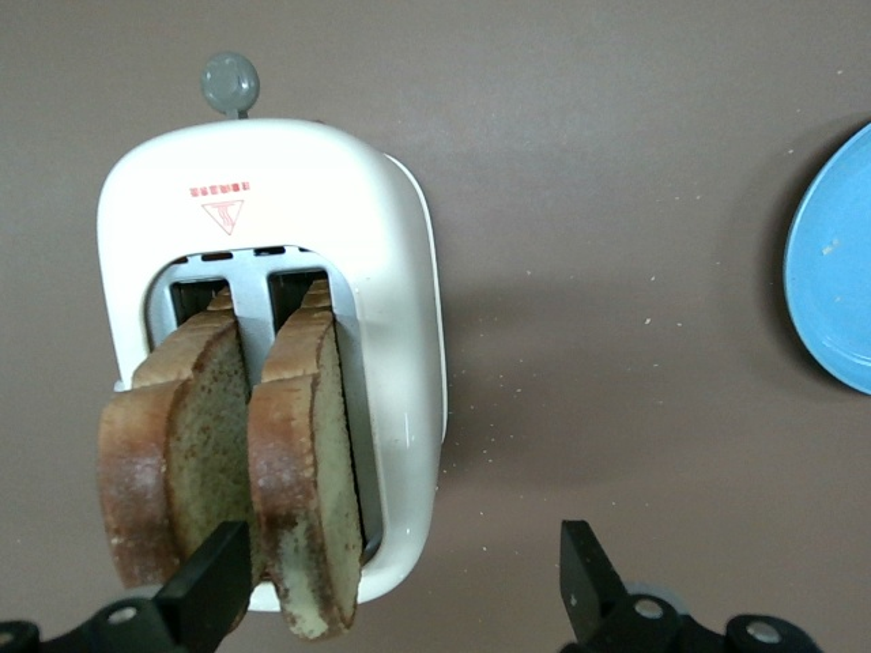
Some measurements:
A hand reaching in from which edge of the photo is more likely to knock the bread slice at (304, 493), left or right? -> Left
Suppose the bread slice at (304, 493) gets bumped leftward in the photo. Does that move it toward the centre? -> No
